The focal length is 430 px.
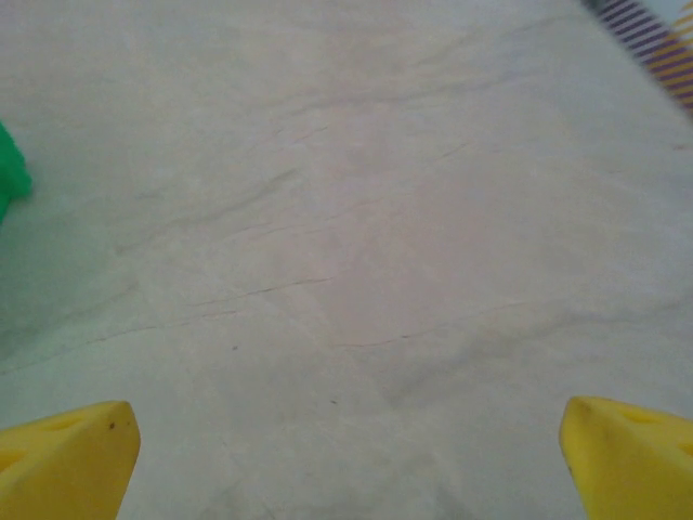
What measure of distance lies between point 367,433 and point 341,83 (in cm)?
21.3

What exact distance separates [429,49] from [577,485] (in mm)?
288

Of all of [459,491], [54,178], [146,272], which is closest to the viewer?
[459,491]

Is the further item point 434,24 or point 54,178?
point 434,24

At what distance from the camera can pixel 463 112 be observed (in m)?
0.26

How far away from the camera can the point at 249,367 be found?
0.537 ft

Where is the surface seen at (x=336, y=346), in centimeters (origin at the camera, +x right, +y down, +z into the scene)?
(-0.2, 3.4, 17.0)

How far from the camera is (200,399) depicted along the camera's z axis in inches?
6.16

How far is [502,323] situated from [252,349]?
103mm

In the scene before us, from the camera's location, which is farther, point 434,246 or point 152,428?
point 434,246

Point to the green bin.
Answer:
(11, 179)

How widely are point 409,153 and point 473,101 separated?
2.64 inches

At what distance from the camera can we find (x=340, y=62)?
0.937ft

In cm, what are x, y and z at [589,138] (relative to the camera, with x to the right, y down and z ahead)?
(14.5, -7.2, 24.7)

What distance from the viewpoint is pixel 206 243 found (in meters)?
0.20

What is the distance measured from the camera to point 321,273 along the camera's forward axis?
0.19 m

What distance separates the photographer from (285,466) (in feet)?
0.47

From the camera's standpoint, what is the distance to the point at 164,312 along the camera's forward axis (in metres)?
0.18
